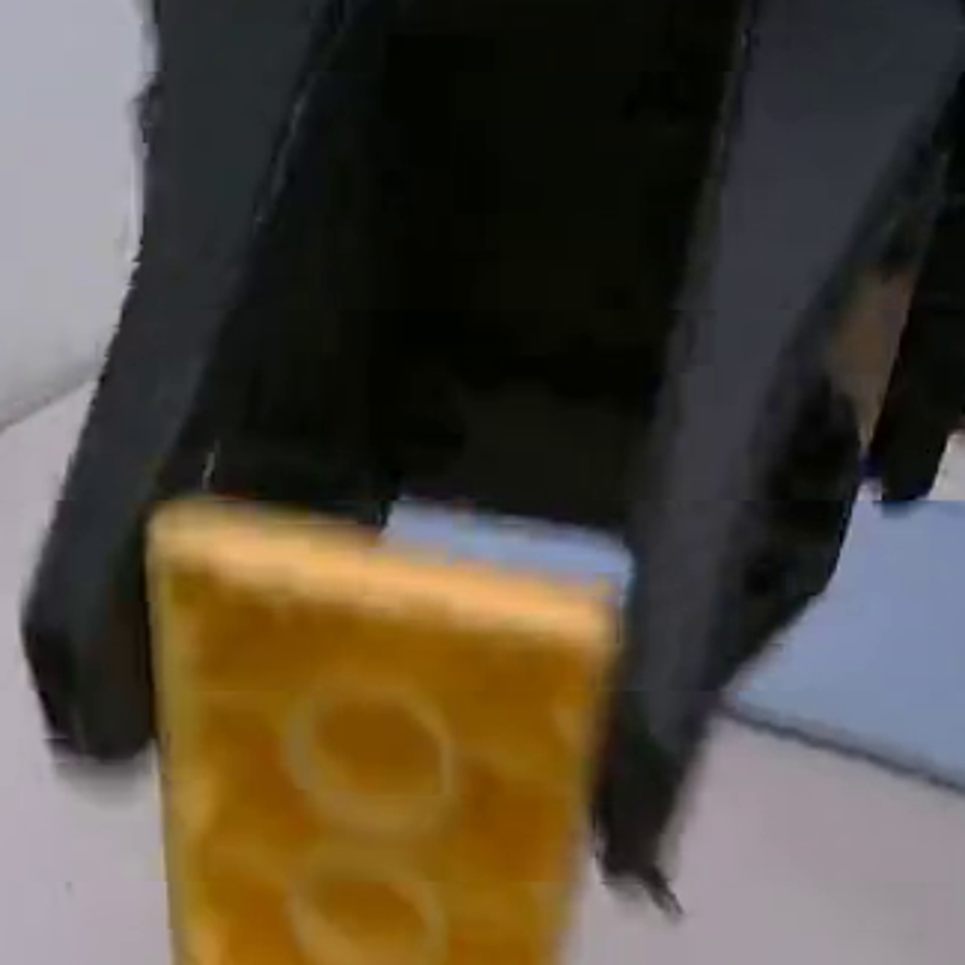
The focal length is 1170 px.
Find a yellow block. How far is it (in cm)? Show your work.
Pixel: (376, 820)
Endpoints: (163, 776), (582, 837)
Apparent size = √((582 − 163)² + (837 − 776)²) = 423 px
True size ≈ 2.9 cm
Depth = focal length × true size / apparent size = 1170 × 2.9 / 423 = 8.0 cm
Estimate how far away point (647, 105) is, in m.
0.117
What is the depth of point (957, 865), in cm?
46.7
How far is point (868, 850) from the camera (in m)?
0.468
